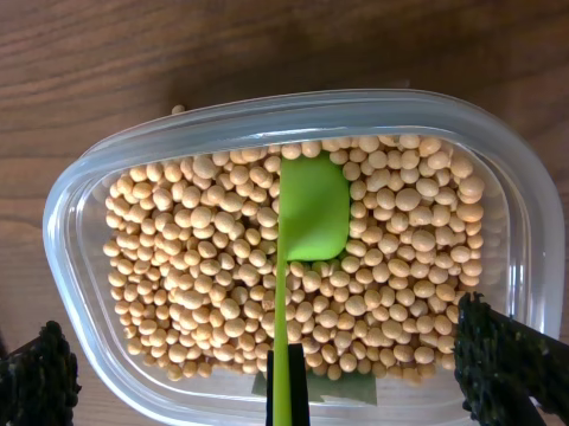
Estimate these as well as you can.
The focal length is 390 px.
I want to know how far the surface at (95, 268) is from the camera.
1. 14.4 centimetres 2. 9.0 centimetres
1

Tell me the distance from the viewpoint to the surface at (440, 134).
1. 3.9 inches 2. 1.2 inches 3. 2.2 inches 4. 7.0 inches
1

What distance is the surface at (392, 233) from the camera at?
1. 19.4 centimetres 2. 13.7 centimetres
2

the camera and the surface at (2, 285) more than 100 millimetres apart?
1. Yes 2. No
1

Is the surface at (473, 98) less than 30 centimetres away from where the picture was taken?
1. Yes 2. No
1

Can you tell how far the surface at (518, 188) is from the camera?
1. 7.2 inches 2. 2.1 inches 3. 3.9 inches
3

